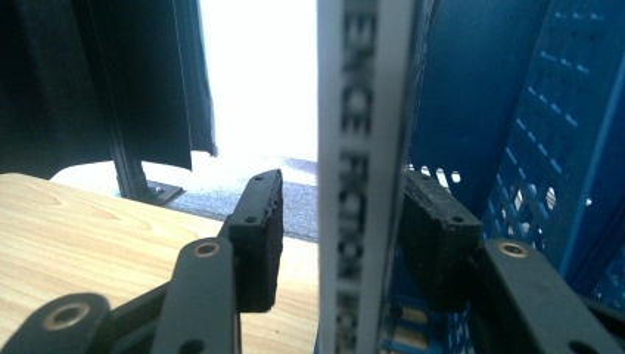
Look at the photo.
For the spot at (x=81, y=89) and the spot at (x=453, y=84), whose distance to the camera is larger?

The spot at (x=81, y=89).

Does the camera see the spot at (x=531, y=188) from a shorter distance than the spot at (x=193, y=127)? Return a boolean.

True

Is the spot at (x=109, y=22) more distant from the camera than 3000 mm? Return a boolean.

False

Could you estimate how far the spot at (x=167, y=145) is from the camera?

1419 mm.

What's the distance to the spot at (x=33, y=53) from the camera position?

1102 mm.

